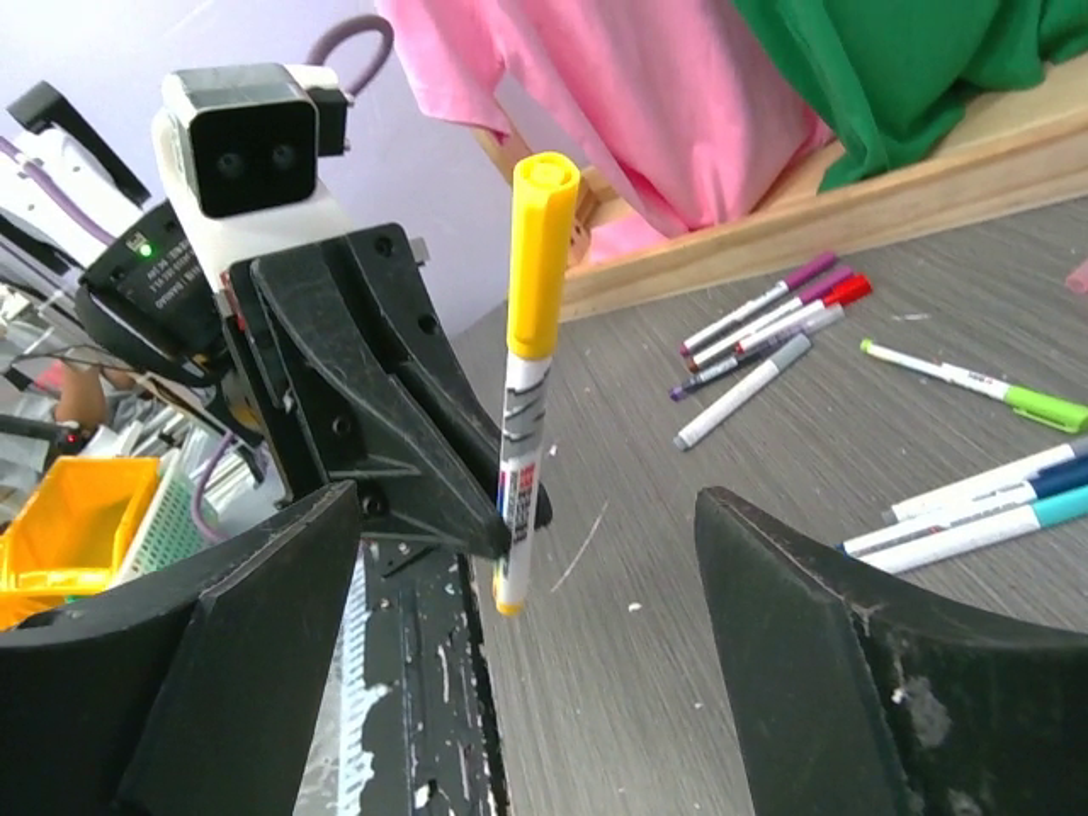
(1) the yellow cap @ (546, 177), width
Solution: 11 millimetres
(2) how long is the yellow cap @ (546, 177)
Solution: 42 millimetres
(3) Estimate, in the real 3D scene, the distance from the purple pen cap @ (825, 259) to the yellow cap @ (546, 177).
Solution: 469 millimetres
